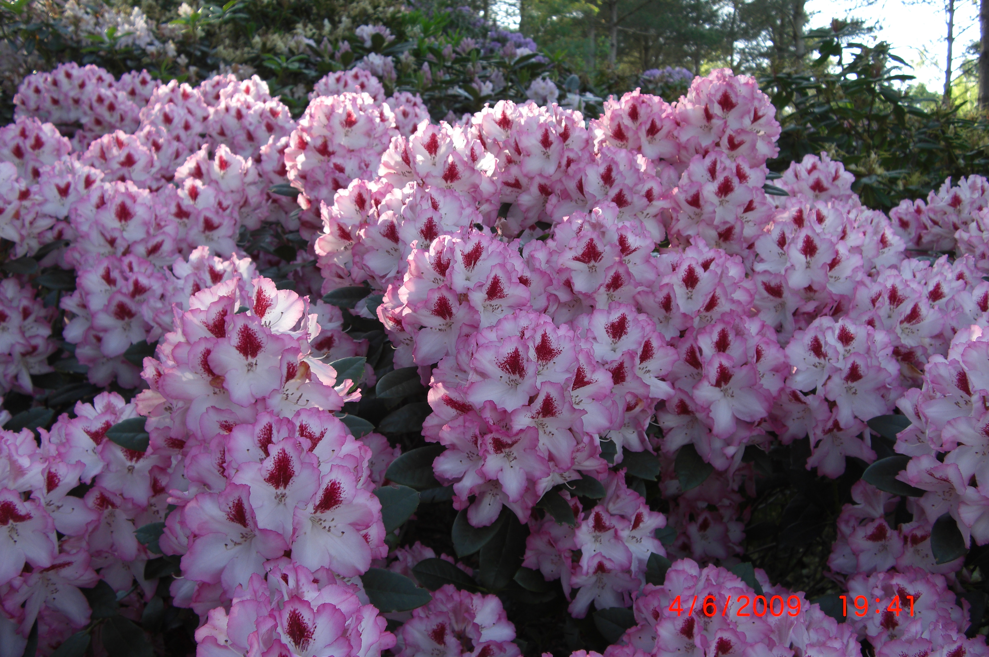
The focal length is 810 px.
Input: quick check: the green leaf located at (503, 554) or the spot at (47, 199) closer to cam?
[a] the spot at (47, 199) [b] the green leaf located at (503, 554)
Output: b
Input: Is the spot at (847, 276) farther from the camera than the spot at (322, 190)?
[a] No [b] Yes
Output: a
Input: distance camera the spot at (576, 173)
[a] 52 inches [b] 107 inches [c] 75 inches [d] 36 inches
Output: d
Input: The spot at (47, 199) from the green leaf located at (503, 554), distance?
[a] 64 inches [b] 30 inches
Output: b
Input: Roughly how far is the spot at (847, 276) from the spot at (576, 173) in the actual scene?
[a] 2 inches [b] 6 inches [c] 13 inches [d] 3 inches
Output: c
